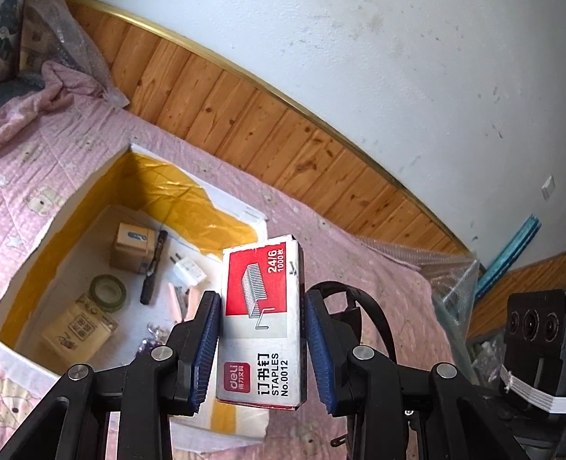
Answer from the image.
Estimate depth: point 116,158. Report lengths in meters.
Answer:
0.305 meters.
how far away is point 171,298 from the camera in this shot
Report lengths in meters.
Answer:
0.354 meters.
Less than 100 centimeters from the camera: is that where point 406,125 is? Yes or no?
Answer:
Yes.
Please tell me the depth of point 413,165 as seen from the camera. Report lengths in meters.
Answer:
0.778 meters.
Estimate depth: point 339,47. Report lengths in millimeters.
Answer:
574 millimeters.
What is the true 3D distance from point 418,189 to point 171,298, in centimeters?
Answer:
78.0 centimeters.
